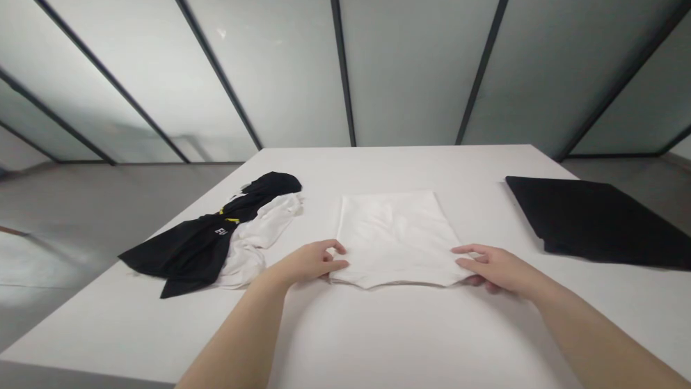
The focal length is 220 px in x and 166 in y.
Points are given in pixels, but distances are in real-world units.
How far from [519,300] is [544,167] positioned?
642 millimetres

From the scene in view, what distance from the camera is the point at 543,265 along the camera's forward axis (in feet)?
1.20

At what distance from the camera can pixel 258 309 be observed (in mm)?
312

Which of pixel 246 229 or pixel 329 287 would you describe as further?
pixel 246 229

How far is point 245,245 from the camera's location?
520 millimetres

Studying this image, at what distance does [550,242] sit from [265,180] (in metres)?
0.81

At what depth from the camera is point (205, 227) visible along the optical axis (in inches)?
23.39

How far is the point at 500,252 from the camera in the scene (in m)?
0.36

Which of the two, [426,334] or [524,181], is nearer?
[426,334]

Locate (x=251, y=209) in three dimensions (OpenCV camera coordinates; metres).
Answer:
(-0.264, 0.058, 0.632)

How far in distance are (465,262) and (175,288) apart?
1.885ft

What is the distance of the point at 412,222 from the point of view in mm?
518

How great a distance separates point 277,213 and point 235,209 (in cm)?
13.9

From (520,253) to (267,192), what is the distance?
699 mm

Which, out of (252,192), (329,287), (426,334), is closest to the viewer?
(426,334)

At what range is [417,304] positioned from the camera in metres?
0.36

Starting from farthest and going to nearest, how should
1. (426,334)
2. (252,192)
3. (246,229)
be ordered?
(252,192)
(246,229)
(426,334)

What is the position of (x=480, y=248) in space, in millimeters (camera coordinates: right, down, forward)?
(261, 138, 388)

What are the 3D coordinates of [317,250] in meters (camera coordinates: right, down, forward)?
(-0.054, 0.142, 0.413)

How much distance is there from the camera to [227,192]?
0.76 meters

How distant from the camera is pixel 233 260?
0.48m

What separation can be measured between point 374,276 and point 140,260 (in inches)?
21.69
